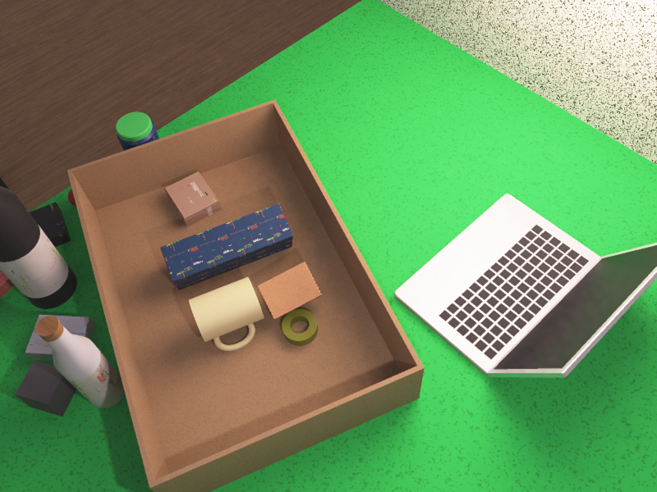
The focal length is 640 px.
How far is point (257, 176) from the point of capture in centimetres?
127.2

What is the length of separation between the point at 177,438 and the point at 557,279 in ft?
2.212

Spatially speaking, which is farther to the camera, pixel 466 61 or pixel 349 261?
pixel 466 61

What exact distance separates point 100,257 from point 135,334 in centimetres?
14.6

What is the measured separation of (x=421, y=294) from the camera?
109.4 centimetres

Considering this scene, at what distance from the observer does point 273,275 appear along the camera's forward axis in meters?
1.142

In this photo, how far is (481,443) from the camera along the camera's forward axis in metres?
0.962

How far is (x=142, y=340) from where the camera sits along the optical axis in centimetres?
108.5

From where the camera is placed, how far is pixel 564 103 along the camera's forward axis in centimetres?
131.8

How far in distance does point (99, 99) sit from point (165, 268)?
174.6cm

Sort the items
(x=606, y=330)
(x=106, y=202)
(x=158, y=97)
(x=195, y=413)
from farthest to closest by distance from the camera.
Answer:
(x=158, y=97) > (x=106, y=202) > (x=195, y=413) > (x=606, y=330)

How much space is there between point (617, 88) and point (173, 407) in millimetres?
974

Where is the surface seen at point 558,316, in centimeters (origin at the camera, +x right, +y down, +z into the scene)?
(36.0, 11.1, 100.6)

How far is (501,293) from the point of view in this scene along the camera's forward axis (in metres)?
1.085

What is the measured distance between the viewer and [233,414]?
1005mm

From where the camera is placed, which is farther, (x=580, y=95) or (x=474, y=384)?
(x=580, y=95)

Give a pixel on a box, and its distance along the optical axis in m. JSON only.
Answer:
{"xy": [289, 290], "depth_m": 1.056}

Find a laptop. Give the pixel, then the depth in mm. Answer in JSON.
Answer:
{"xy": [525, 293], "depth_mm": 1084}

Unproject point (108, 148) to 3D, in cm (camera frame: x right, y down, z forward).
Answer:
(-85.1, -37.7, 249.3)
